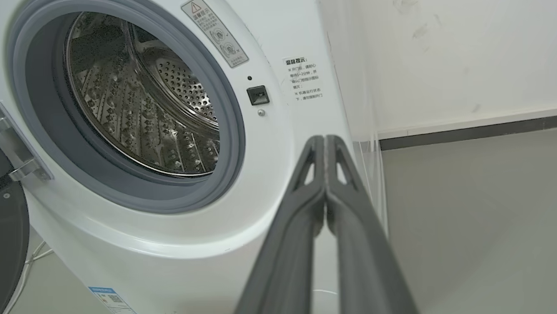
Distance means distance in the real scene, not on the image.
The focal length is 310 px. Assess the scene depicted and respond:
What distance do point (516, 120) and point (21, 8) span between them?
3.600 feet

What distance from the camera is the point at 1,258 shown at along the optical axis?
1.666 ft

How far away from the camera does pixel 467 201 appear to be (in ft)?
2.37

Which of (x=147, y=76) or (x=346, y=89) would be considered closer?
(x=346, y=89)

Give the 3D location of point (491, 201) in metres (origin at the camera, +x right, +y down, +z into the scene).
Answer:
(0.518, 0.111, 0.695)

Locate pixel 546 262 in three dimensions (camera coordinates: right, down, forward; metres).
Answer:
(0.515, 0.208, 0.537)

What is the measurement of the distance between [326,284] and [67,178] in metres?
0.45

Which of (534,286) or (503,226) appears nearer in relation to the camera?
(534,286)

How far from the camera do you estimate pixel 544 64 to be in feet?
2.35

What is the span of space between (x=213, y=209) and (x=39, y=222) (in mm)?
341

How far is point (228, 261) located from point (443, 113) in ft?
2.45

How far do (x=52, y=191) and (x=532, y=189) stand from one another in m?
1.00

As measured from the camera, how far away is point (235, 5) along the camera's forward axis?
293 mm

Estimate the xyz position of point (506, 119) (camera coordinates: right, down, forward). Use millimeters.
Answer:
(674, -106, 819)

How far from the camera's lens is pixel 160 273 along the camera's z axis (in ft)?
1.97

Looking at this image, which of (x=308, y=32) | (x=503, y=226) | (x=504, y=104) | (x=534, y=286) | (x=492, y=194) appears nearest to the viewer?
(x=308, y=32)

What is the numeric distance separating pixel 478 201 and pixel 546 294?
256mm

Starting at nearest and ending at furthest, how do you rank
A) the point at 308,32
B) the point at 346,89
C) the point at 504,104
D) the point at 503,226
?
the point at 308,32, the point at 346,89, the point at 503,226, the point at 504,104

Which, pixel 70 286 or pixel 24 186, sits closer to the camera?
pixel 24 186

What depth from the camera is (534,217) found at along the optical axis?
0.62m

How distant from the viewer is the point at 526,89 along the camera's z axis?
76.6 centimetres

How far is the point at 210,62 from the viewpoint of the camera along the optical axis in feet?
1.18

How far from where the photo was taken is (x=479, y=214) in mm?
680
